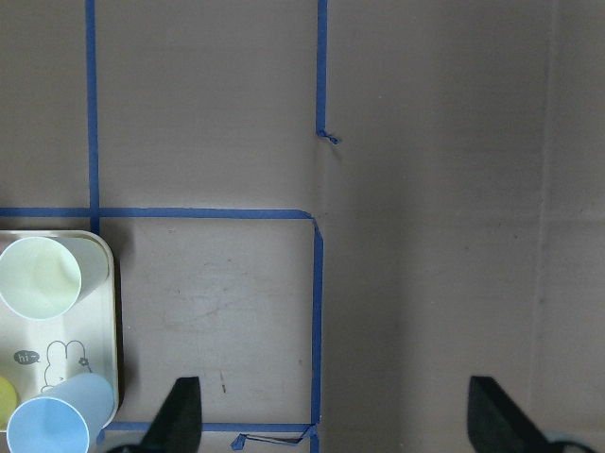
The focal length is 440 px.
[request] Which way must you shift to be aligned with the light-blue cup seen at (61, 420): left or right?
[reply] left
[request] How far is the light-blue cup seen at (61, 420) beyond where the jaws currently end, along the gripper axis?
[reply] 28.0 centimeters
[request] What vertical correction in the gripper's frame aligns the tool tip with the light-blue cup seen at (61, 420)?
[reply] 17.9 centimeters down
